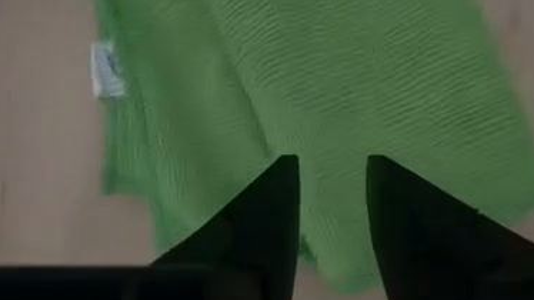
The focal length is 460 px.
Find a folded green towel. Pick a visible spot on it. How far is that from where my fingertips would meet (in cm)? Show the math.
Where the fingertips would meet: pixel (339, 180), depth ≈ 11.0 cm
Folded green towel: pixel (293, 53), depth ≈ 15.2 cm
Forward = object depth − fingertip depth = 15.2 − 11.0 = 4.2 cm
Right of the fingertips ≈ -1.1 cm
Down from the fingertips ≈ -3.4 cm
Straight-line distance = √(forward² + right² + down²) = √(4.2² + (-1.1)² + (-3.4)²) = 5.5 cm
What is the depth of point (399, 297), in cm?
8.6
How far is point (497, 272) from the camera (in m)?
0.06
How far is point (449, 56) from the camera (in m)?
0.15
